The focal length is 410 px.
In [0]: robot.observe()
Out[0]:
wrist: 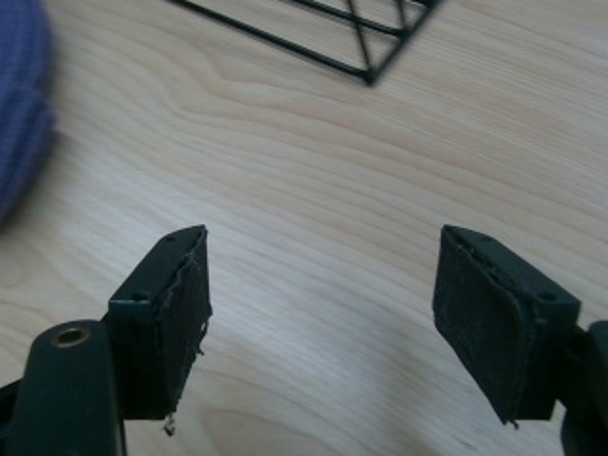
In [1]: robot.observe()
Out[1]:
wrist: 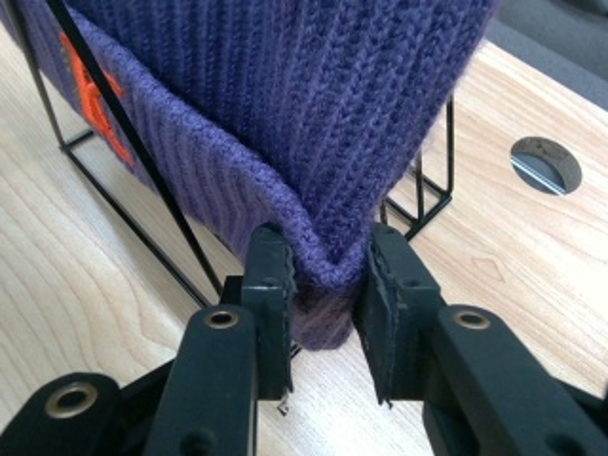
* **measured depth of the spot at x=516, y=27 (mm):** 1321
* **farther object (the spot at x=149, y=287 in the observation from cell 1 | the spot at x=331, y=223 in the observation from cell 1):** spot at x=149, y=287 in the observation from cell 1
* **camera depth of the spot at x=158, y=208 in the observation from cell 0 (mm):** 156
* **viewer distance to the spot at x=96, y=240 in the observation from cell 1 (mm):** 228
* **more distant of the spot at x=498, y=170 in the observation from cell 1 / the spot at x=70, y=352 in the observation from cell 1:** spot at x=498, y=170 in the observation from cell 1
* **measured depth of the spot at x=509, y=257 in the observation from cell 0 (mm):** 83
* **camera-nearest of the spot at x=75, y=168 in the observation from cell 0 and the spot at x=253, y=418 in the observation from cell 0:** spot at x=253, y=418 in the observation from cell 0
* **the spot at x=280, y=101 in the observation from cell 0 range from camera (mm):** 182
